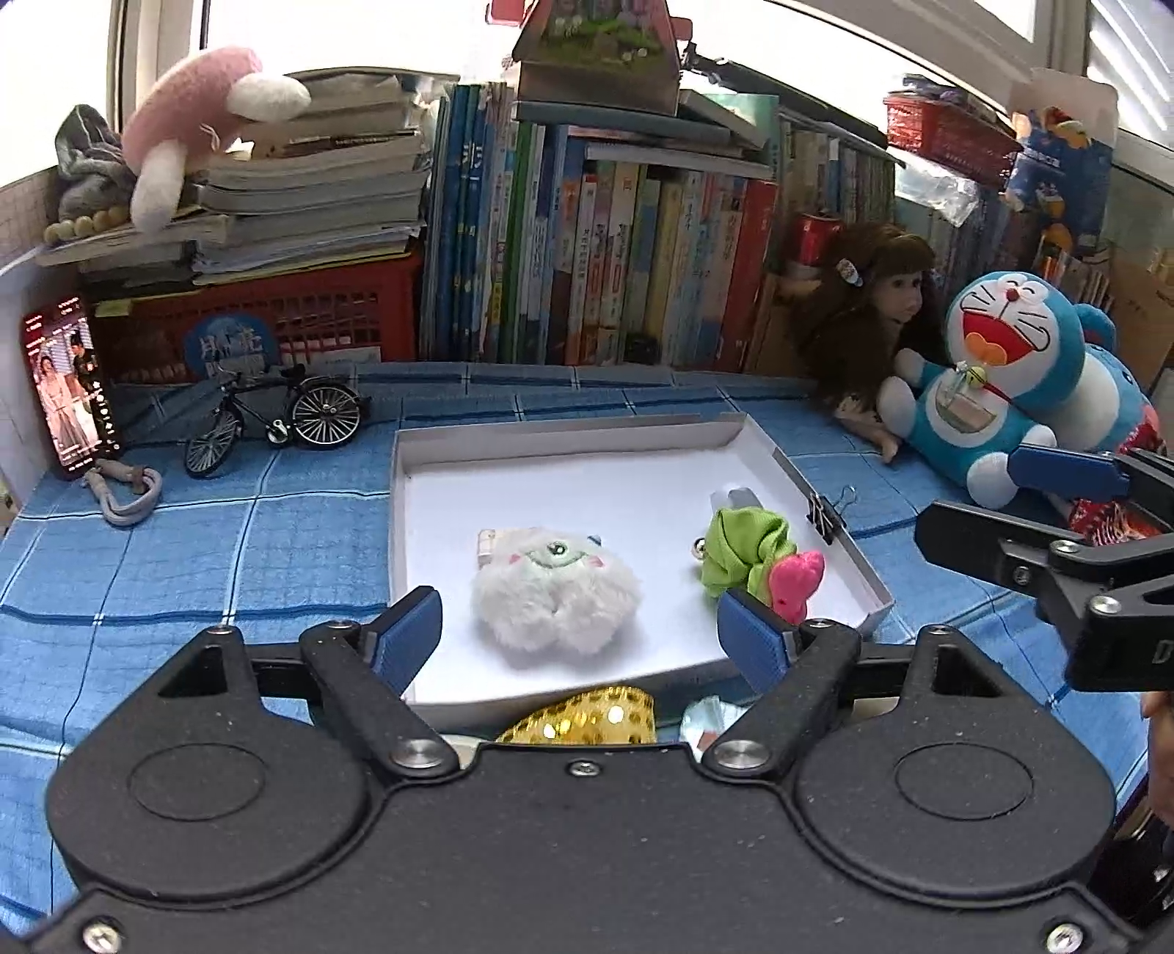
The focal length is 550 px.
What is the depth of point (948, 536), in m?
0.130
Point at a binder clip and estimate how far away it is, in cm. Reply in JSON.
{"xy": [830, 508], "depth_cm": 37.3}
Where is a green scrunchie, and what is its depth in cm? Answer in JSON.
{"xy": [745, 547], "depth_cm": 30.6}
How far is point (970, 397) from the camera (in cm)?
44.3
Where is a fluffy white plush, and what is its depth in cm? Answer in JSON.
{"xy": [552, 596], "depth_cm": 29.3}
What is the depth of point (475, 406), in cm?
50.4
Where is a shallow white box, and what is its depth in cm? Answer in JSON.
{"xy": [566, 443], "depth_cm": 44.1}
